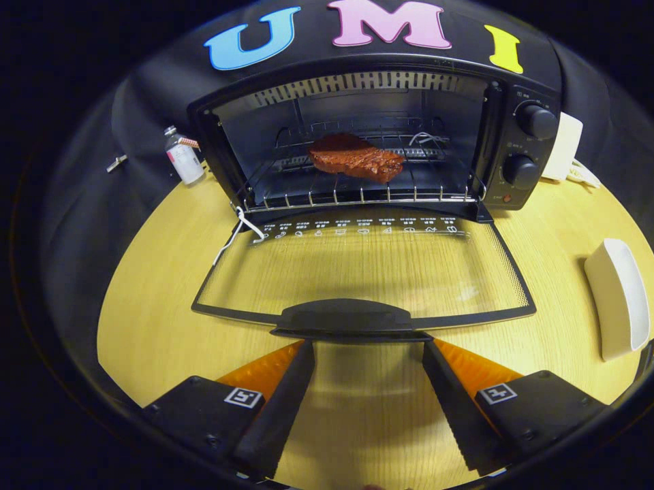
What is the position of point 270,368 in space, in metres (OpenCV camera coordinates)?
(-0.035, 0.079, 0.106)

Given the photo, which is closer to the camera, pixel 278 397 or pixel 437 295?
pixel 278 397

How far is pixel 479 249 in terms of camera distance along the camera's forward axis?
17.9 centimetres

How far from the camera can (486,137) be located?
5.20 inches

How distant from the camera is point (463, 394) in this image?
6.0cm

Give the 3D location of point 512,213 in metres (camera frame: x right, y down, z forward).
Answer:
(0.222, -0.049, 0.200)

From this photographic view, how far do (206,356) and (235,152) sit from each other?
0.225 meters

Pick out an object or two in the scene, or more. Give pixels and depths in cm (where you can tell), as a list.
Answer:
- white plug block (565, 146)
- white rectangular dish (618, 296)
- thin cord (248, 223)
- wire rack (359, 194)
- small bottle (183, 158)
- black toaster oven (522, 146): 11.8 cm

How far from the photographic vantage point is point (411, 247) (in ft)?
0.659

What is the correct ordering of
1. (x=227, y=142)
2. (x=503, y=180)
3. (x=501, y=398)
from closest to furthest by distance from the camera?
1. (x=501, y=398)
2. (x=503, y=180)
3. (x=227, y=142)

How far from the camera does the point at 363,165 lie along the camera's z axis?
0.166 meters

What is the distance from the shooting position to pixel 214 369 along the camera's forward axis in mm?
154

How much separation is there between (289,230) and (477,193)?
20.6 cm

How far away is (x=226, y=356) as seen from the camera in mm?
162

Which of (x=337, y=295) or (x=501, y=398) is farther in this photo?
(x=337, y=295)

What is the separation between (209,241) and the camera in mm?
280

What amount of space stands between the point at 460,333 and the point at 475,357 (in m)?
0.048

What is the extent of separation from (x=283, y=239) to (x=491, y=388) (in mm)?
235
